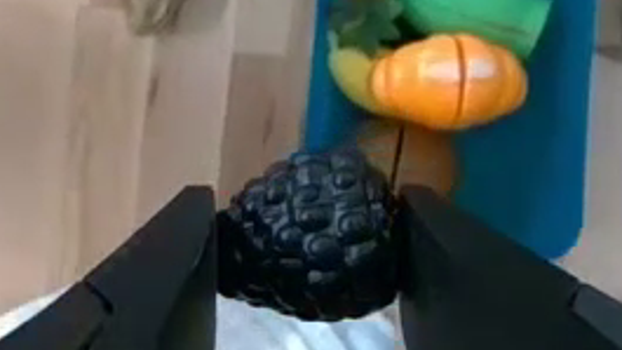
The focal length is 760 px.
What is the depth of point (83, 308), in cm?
6.9
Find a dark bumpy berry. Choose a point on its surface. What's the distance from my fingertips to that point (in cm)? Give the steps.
Where the fingertips would meet: at (319, 227), depth ≈ 11.0 cm
Dark bumpy berry: at (308, 254), depth ≈ 10.0 cm
Forward = object depth − fingertip depth = 10.0 − 11.0 = -1.0 cm
Right of the fingertips ≈ -0.2 cm
Down from the fingertips ≈ 0.2 cm
Distance = √(forward² + right² + down²) = √((-1.0)² + (-0.2)² + 0.2²) = 1.0 cm
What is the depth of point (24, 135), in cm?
42.2
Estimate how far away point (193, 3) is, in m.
0.423
